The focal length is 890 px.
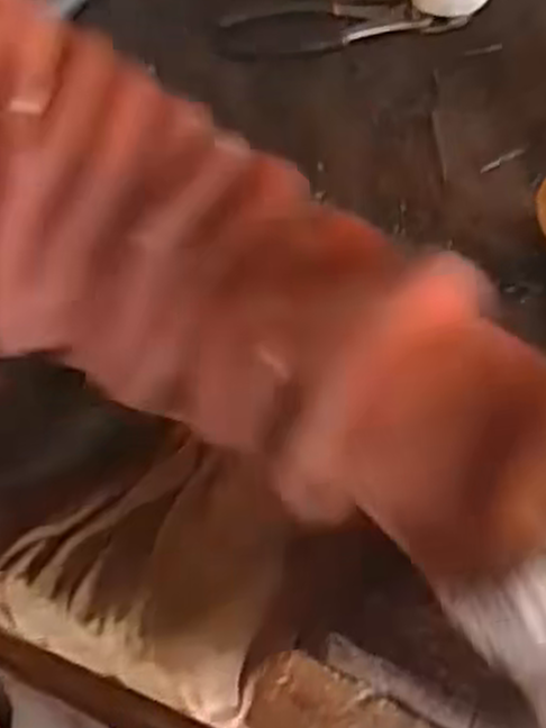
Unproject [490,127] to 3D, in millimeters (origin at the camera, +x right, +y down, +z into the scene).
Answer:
(154, -168, 601)

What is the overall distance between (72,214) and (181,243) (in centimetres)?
3.0

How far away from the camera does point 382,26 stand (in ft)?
2.072

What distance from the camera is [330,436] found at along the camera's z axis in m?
0.228

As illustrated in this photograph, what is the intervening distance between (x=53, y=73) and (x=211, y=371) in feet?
0.298

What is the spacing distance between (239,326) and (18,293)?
70 mm

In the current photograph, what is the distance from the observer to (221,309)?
0.754ft

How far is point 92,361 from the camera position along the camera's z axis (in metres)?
0.275

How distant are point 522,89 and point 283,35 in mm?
186

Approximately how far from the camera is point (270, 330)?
0.227 meters

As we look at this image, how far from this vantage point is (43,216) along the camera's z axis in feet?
0.816

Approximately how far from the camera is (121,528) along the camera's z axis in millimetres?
489

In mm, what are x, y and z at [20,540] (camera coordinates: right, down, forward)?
(-122, 83, 499)

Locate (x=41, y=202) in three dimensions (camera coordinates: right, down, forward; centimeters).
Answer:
(-6.1, -4.5, 24.8)

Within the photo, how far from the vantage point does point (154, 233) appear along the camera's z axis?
0.239m

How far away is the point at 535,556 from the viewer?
0.662 feet
